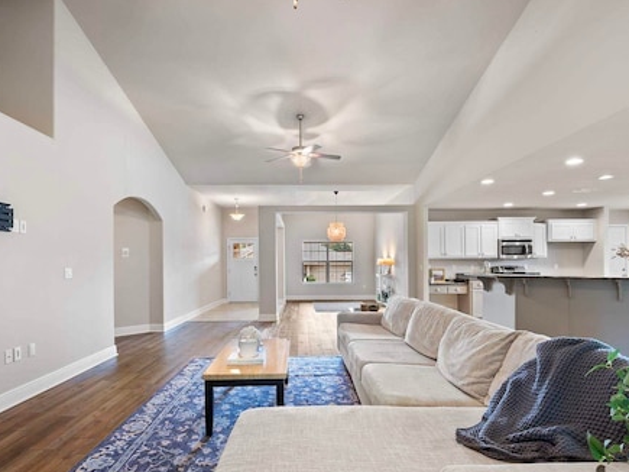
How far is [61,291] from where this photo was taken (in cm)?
397

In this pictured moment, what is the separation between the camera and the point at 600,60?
126 inches

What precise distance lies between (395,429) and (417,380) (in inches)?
33.3

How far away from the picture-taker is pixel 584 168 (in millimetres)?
4689

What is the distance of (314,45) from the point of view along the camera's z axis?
464 cm

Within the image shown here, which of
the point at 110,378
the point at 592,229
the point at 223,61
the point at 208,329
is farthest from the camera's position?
the point at 592,229

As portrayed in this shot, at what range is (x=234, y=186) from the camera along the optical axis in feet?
26.9

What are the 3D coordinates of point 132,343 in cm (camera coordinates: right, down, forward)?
(-270, 161, 563)

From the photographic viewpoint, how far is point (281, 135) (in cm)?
624

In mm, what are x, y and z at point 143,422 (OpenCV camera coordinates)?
(-1315, 1435, 2894)

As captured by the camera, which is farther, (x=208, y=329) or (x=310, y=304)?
(x=310, y=304)

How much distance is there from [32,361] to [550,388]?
13.5 feet

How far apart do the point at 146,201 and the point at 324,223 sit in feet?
21.9

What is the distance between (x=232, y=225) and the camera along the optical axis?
1125cm

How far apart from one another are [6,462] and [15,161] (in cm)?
247

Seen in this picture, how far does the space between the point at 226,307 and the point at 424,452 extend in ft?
29.0

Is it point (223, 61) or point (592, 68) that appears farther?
point (223, 61)

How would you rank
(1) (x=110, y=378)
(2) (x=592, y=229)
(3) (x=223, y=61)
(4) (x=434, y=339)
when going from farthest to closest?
(2) (x=592, y=229) > (3) (x=223, y=61) > (1) (x=110, y=378) > (4) (x=434, y=339)

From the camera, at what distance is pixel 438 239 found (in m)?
8.26

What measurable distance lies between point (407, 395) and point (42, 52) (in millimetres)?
4654

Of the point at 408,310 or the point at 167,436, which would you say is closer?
the point at 167,436

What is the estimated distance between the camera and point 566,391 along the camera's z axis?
5.05 feet

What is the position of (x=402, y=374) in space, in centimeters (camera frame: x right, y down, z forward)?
(60, 95, 265)
